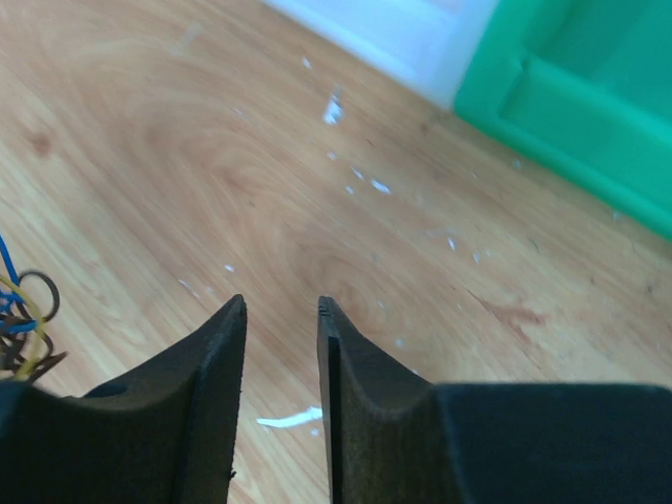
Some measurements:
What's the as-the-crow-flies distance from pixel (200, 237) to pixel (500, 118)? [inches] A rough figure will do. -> roughly 6 in
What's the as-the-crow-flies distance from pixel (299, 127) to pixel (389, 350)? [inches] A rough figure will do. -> roughly 4 in
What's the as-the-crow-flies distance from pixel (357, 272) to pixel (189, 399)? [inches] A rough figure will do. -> roughly 5 in
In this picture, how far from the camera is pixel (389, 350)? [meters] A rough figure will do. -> roughly 0.19 m
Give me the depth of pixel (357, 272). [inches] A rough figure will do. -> roughly 8 in
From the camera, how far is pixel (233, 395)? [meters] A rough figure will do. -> roughly 0.11 m
